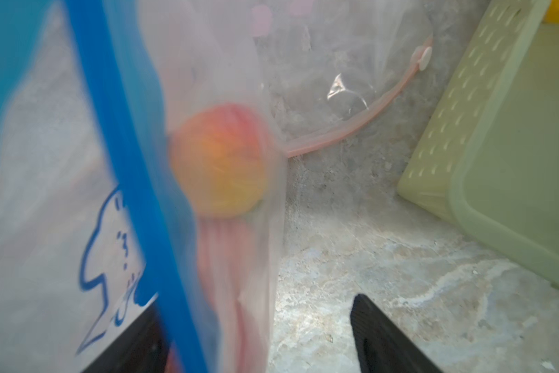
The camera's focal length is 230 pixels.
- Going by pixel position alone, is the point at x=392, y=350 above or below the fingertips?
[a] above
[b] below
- [b] below
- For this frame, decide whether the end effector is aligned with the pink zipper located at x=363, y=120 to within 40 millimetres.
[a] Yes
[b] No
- [b] No
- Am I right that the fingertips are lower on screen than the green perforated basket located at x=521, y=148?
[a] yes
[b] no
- [a] yes
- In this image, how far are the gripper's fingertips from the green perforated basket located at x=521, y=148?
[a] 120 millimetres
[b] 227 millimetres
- [b] 227 millimetres
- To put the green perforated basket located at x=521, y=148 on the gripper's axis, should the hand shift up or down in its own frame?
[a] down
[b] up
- [b] up
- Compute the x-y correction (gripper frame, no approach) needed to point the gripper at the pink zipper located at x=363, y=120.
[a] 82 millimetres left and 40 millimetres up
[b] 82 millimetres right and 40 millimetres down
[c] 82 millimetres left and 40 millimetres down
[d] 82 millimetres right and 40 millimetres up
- [d] 82 millimetres right and 40 millimetres up
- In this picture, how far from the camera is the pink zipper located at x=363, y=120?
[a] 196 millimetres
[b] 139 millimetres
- [a] 196 millimetres
